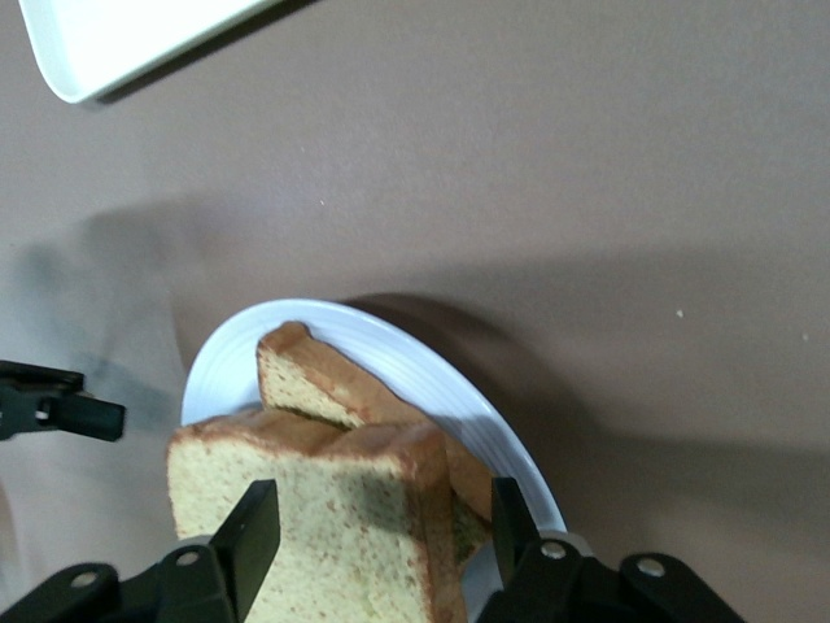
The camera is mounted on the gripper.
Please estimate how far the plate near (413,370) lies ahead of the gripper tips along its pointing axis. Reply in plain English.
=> Ignoring sideways offset, the plate near (413,370) is ahead of the fingertips along the approach axis by 18 millimeters.
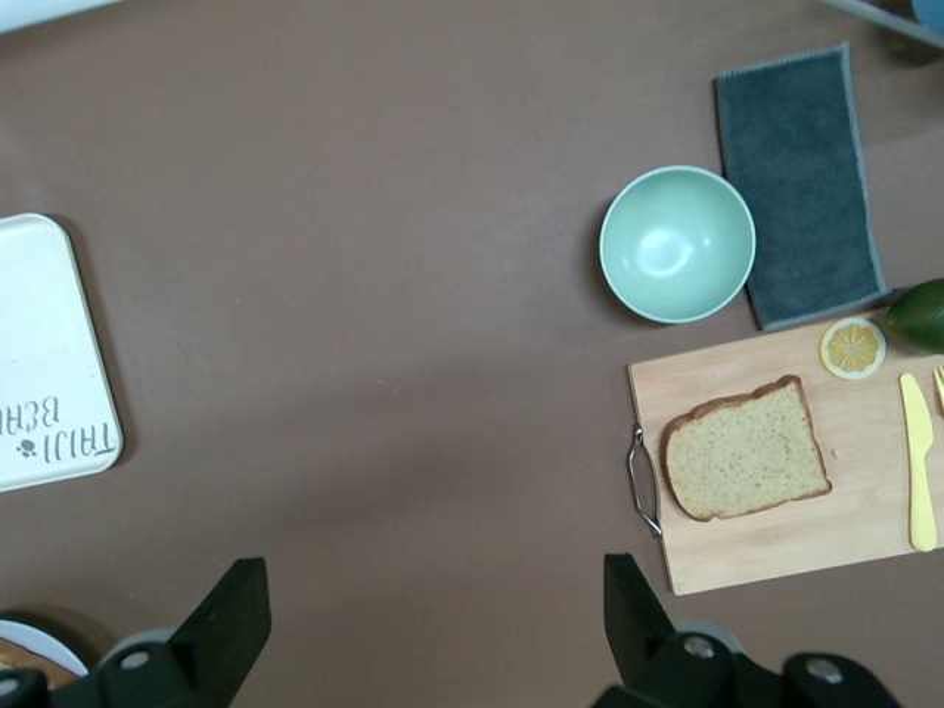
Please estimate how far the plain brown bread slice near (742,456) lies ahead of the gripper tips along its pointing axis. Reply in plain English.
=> Ignoring sideways offset, the plain brown bread slice near (742,456) is ahead of the fingertips along the approach axis by 355 millimeters.
